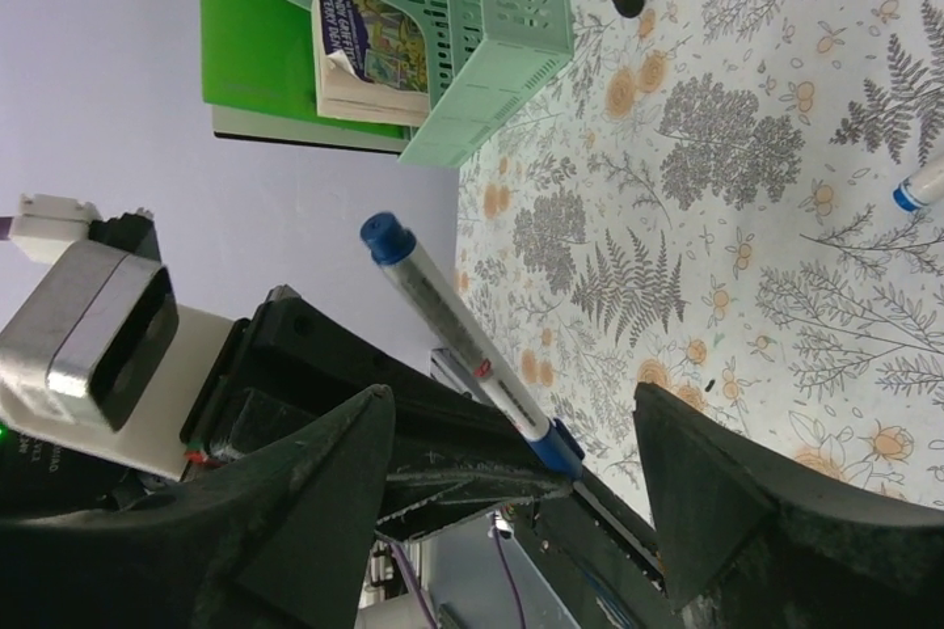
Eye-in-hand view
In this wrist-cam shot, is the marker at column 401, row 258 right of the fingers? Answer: No.
